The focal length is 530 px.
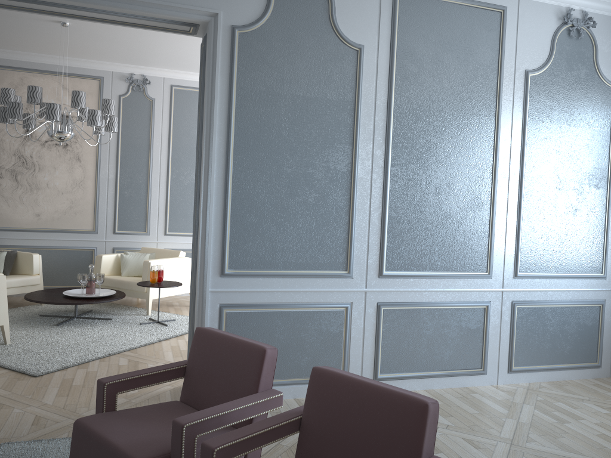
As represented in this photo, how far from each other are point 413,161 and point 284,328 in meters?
1.33

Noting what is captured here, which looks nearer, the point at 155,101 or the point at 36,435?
the point at 36,435

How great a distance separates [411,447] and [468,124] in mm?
2517

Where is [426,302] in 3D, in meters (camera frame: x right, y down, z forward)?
(0.79, 0.54, 3.47)

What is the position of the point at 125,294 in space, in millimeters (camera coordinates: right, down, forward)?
(-1746, 727, 5119)

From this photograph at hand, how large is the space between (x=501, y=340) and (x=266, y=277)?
1.74 metres

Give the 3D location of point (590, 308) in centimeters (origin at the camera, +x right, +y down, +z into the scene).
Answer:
(209, 65, 389)

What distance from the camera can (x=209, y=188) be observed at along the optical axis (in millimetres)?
3021

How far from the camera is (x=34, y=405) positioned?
2924 millimetres

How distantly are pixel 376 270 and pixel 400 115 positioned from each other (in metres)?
1.00

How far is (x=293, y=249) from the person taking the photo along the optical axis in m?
3.18

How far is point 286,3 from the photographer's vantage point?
3.11 metres

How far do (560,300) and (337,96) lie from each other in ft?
7.20

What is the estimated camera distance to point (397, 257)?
339cm

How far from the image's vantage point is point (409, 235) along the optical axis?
3413 millimetres

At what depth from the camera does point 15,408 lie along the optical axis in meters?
2.87

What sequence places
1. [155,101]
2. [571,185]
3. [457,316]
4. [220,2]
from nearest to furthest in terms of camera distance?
1. [220,2]
2. [457,316]
3. [571,185]
4. [155,101]

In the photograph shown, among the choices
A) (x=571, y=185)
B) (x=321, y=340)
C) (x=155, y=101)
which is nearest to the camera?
(x=321, y=340)

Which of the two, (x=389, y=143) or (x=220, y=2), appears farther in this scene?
(x=389, y=143)

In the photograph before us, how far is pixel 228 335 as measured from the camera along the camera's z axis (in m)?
2.15

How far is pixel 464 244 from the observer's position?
3.54 meters

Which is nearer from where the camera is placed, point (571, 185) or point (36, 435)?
point (36, 435)

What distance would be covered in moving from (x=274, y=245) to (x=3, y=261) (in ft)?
12.1
